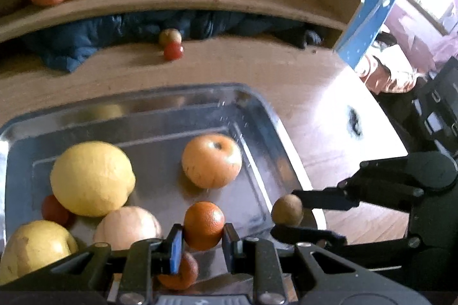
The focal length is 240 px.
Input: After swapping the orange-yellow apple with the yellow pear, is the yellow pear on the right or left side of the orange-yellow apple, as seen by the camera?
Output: Right.
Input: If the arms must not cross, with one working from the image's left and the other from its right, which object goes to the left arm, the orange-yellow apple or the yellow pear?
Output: The yellow pear.
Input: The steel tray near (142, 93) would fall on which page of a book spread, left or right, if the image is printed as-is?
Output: Left.
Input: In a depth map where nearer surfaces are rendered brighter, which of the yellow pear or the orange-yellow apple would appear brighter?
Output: The yellow pear.
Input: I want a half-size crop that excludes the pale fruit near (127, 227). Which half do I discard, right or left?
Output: Left.
